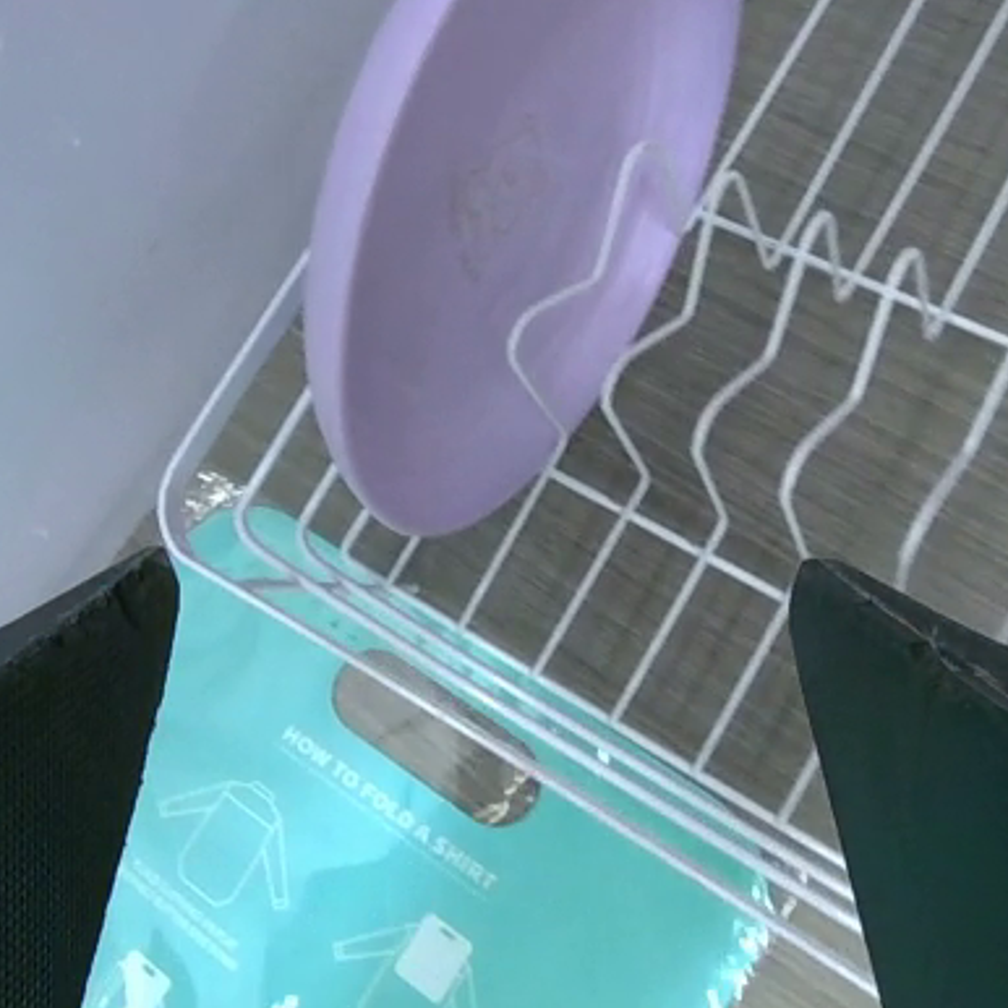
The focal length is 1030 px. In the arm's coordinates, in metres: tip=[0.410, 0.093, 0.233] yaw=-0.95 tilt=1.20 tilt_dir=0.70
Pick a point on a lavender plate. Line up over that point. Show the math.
Lavender plate: at (557, 35)
Where the gripper would land: (618, 698)
Error right in the image: about 0.000 m
Error up in the image: about 0.162 m
Image right, in the arm's axes = (cos(yaw), sin(yaw)) = (cos(-0.95), sin(-0.95)) = (0.582, -0.813)
Image up, in the arm's axes = (-sin(yaw), cos(yaw)) = (0.813, 0.582)
Move = error right * image right + error up * image up = 0.000 * (0.582, -0.813) + 0.162 * (0.813, 0.582) = (0.132, 0.094) m
Goal = tip + move = (0.410, 0.093) + (0.132, 0.094) = (0.542, 0.187) m
Distance to move = sqrt(0.132^2 + 0.094^2) = 0.162 m
Lined up before moving (within 0.02 m)? 0.162 >= 0.02, so no
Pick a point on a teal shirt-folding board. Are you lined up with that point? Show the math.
Teal shirt-folding board: at (314, 917)
Where the gripper would land: (618, 698)
Error right in the image: about -0.107 m
Error up in the image: about -0.071 m
Image right, in the arm's axes = (cos(yaw), sin(yaw)) = (cos(-0.95), sin(-0.95)) = (0.582, -0.813)
Image up, in the arm's axes = (-sin(yaw), cos(yaw)) = (0.813, 0.582)
Move = error right * image right + error up * image up = -0.107 * (0.582, -0.813) + (-0.071) * (0.813, 0.582) = (-0.120, 0.046) m
Goal = tip + move = (0.410, 0.093) + (-0.120, 0.046) = (0.290, 0.139) m
Distance to move = sqrt((-0.120)^2 + 0.046^2) = 0.129 m
Lined up (within 0.02 m)? 0.129 >= 0.02, so no
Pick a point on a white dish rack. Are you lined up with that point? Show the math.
White dish rack: at (912, 296)
Where the gripper would land: (618, 698)
Error right in the image: about 0.109 m
Error up in the image: about 0.136 m
Image right, in the arm's axes = (cos(yaw), sin(yaw)) = (cos(-0.95), sin(-0.95)) = (0.582, -0.813)
Image up, in the arm's axes = (-sin(yaw), cos(yaw)) = (0.813, 0.582)
Move = error right * image right + error up * image up = 0.109 * (0.582, -0.813) + 0.136 * (0.813, 0.582) = (0.174, -0.009) m
Goal = tip + move = (0.410, 0.093) + (0.174, -0.009) = (0.584, 0.084) m
Distance to move = sqrt(0.174^2 + (-0.009)^2) = 0.174 m
Lined up (within 0.02 m)? 0.174 >= 0.02, so no
